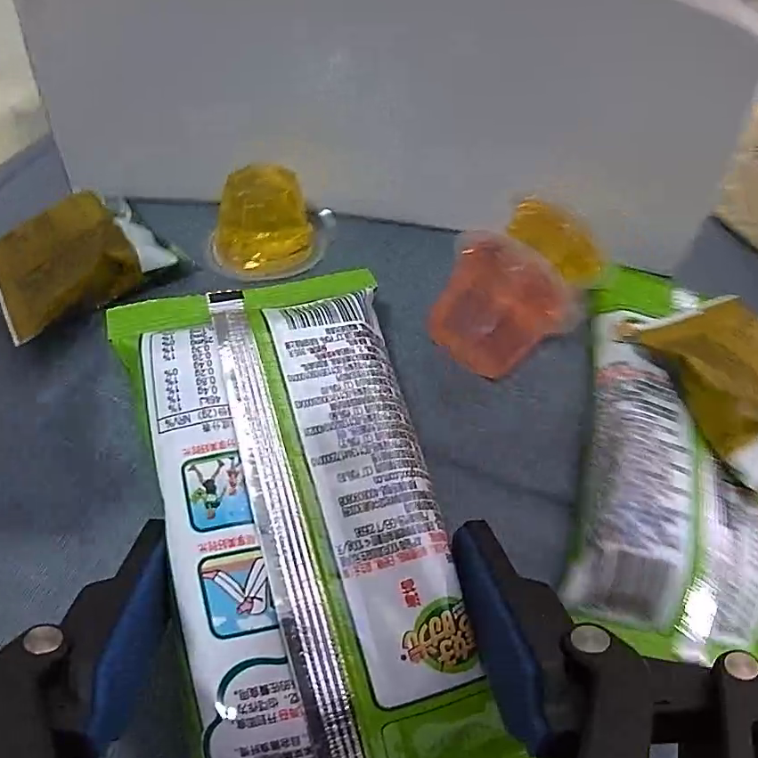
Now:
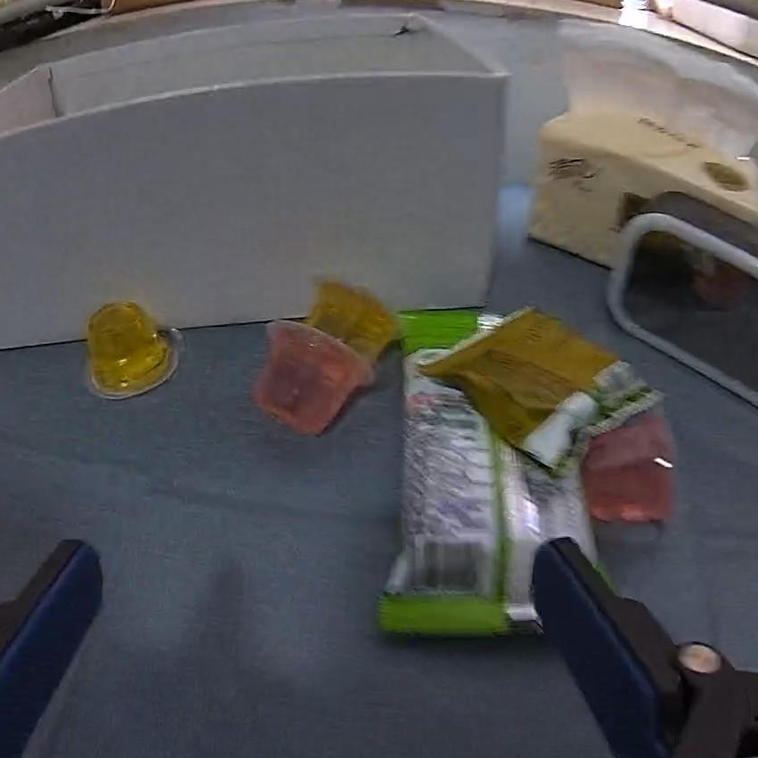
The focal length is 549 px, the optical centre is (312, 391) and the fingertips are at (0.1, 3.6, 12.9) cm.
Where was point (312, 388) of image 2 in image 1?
[503, 324]
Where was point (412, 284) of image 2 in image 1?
[616, 232]
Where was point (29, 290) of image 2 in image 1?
[155, 133]
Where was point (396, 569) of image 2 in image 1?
[572, 577]
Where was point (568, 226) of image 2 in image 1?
out of view
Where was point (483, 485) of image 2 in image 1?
[682, 494]
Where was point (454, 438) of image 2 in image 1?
[656, 428]
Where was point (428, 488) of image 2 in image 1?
[625, 483]
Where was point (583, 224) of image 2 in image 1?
out of view
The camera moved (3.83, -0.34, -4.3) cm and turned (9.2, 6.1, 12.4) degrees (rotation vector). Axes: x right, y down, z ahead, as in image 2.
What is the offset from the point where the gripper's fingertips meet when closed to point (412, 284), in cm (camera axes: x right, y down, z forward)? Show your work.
In image 1: (616, 232)
Lens distortion: too large to triangulate
Depth ~ 25.4 cm
Right of the camera ~ 4.7 cm
Down from the camera ~ -5.1 cm
From the fingertips = (right, down, depth) - fingertips = (4.7, -5.1, 25.4) - (0.1, 3.6, 12.9) = (4.6, -8.7, 12.5) cm
Between the fingers? no
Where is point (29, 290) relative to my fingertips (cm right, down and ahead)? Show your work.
In image 1: (155, 133)
Lens distortion: too large to triangulate
Depth ~ 24.5 cm
Right of the camera ~ -14.1 cm
Down from the camera ~ -5.0 cm
From the fingertips = (right, down, depth) - fingertips = (-14.1, -5.0, 24.5) - (0.1, 3.6, 12.9) = (-14.2, -8.6, 11.6) cm
Between the fingers? no
